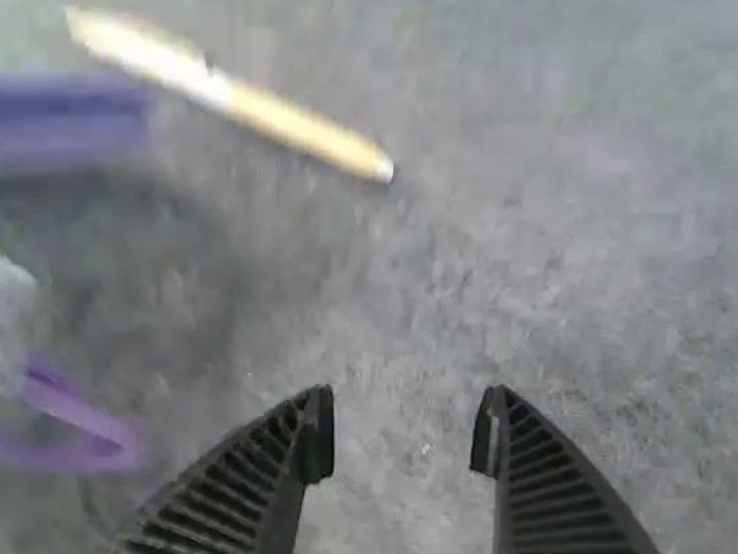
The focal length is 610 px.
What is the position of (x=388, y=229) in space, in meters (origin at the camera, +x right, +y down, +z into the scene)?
(0.007, -0.018, 0.229)

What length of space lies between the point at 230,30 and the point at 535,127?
130 mm

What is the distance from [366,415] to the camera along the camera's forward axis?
21.1cm

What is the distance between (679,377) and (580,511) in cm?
15.1

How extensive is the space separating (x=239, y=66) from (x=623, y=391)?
7.57 inches

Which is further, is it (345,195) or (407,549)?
(345,195)

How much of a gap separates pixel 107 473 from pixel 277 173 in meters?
0.121

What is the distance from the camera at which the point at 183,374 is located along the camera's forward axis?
0.214 m

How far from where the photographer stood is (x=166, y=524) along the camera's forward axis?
83mm

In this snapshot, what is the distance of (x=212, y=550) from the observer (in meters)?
0.081

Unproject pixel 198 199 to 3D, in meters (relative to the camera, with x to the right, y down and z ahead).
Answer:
(-0.064, -0.029, 0.232)

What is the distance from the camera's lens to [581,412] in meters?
0.211

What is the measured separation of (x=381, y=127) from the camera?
24.1 cm

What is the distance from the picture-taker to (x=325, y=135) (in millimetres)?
234

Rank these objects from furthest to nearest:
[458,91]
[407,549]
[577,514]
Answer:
1. [458,91]
2. [407,549]
3. [577,514]

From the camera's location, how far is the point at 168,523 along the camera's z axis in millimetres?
84

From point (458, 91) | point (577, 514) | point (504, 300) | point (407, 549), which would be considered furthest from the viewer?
point (458, 91)

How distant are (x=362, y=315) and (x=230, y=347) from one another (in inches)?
1.90

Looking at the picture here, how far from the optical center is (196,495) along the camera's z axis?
8.9 cm

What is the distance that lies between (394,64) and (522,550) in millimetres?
209

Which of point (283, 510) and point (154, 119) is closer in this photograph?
point (283, 510)

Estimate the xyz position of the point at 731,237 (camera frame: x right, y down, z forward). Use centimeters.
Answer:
(13.8, -1.5, 22.9)

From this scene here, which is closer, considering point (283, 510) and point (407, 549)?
point (283, 510)
